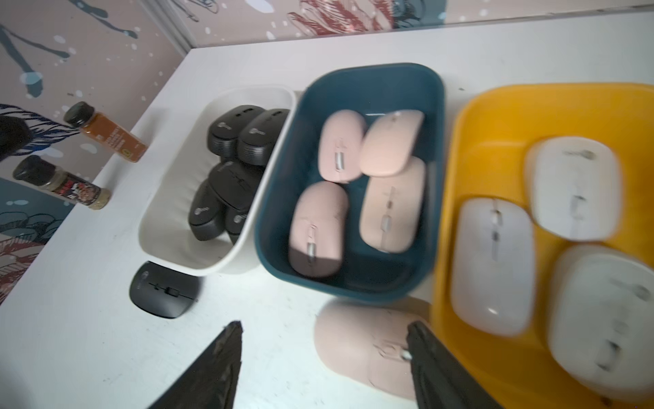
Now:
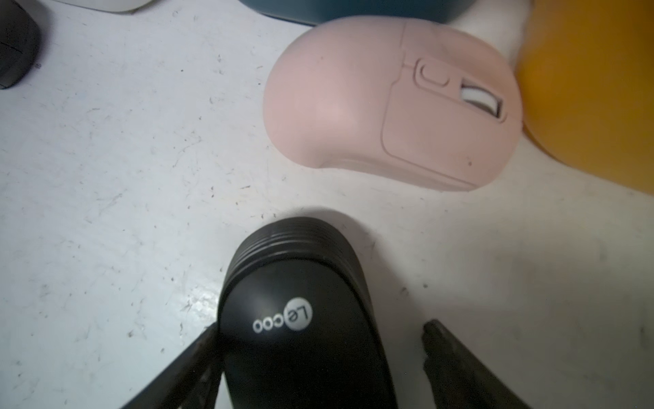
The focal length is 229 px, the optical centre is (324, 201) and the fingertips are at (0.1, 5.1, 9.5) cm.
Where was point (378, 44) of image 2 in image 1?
[364, 332]
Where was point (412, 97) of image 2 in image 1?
[380, 361]
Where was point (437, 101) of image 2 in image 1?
[390, 362]
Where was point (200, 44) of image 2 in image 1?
[278, 290]
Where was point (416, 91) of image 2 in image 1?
[381, 358]
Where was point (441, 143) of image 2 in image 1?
[395, 380]
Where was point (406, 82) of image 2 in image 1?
[376, 354]
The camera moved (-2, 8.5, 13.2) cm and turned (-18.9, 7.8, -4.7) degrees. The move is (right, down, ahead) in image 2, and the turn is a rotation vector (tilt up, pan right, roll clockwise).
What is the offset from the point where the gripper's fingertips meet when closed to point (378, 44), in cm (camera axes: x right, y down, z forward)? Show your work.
Match in image 1: (364, 332)
Lens distortion: small, but non-square pixels can throw off triangulation
Depth ≈ 8.1 cm
Right of the camera ≈ 1.9 cm
Down from the camera ≈ -5.2 cm
From the fingertips = (right, down, depth) − fingertips = (1.9, -5.2, 8.1) − (0.1, 5.1, 9.5) = (1.8, -10.3, -1.4) cm
Between the fingers? no
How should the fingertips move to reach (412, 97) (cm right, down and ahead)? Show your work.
Match in image 1: (380, 361)
Lens distortion: small, but non-square pixels can throw off triangulation
Depth ≈ 7.6 cm
Right of the camera ≈ 2.9 cm
Down from the camera ≈ -3.2 cm
From the fingertips = (right, down, depth) − fingertips = (2.9, -3.2, 7.6) − (0.1, 5.1, 9.5) = (2.8, -8.3, -1.9) cm
Between the fingers? no
